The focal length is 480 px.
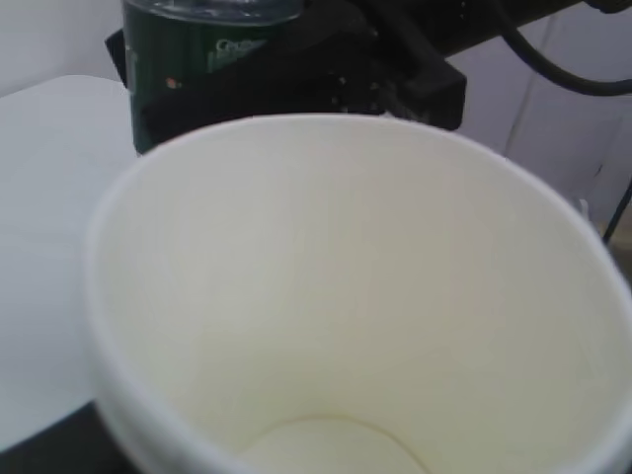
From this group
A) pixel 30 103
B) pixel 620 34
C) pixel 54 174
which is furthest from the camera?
pixel 620 34

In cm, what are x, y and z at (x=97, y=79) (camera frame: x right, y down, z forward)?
(-29.0, -18.7, 64.9)

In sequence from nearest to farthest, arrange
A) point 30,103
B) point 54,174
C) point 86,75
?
1. point 54,174
2. point 30,103
3. point 86,75

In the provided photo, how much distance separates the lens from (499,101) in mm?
1751

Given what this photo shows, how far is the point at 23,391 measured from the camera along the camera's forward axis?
236 mm

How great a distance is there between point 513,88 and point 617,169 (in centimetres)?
58.1

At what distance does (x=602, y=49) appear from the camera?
5.401ft

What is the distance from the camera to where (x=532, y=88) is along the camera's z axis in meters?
1.729

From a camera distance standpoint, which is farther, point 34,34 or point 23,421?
point 34,34

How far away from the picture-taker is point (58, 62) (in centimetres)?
63.1

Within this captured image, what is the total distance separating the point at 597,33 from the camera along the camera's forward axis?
1616 millimetres

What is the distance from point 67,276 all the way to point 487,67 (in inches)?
65.50

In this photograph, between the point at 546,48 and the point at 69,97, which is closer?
the point at 69,97

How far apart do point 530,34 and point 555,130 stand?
38.8 cm

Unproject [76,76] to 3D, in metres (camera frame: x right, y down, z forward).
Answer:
(-0.318, -0.192, 0.650)

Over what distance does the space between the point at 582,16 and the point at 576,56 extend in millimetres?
130

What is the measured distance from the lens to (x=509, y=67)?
66.25 inches

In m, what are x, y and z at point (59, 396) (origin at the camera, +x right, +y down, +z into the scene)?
(-0.123, 0.084, 0.236)

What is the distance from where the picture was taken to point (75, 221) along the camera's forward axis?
36.2 cm

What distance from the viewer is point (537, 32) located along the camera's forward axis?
5.309 feet

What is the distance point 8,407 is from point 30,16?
50.5 centimetres

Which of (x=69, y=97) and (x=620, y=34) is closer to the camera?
(x=69, y=97)

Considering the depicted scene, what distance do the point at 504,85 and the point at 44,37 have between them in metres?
1.516
